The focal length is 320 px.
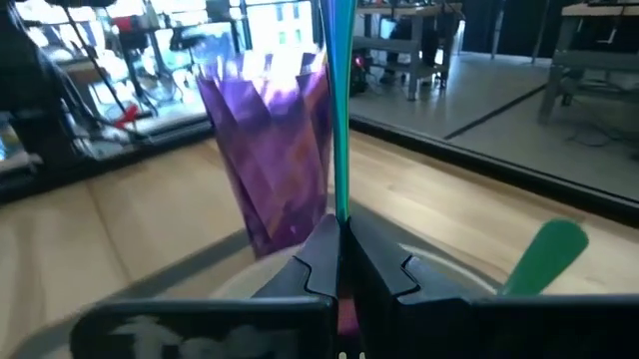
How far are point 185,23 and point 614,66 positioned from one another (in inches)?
152.93

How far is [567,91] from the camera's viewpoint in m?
2.465

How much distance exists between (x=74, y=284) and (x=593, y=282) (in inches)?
15.72

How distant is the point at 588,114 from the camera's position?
2.591 metres

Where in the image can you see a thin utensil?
[337, 90]

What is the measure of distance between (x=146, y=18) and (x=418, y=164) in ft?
12.725

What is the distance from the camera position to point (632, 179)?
1755mm

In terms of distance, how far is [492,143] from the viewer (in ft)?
7.395

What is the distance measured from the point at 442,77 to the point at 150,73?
3079 mm

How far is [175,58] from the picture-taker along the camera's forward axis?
356.8 cm

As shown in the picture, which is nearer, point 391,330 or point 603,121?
point 391,330

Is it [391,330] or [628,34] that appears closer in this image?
[391,330]

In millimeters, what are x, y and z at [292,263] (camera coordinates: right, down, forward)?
(-6, 19, 71)

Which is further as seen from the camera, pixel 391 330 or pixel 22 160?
pixel 22 160

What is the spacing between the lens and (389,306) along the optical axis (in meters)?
0.062

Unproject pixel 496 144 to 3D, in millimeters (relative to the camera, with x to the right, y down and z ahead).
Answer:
(1254, -224, 2250)

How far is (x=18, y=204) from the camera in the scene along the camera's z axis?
1.224 feet

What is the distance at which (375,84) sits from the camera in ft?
11.602
